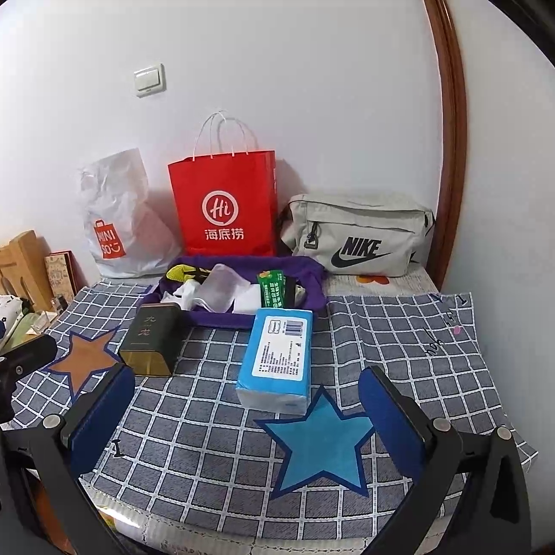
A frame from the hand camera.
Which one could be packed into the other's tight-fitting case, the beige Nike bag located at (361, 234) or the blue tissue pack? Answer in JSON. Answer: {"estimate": "the blue tissue pack"}
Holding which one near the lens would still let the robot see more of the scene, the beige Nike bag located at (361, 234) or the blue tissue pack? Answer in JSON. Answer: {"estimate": "the blue tissue pack"}
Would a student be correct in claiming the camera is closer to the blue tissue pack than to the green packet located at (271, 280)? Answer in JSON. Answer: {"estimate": "yes"}
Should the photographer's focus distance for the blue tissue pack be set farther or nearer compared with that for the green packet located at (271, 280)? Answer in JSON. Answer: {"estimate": "nearer"}
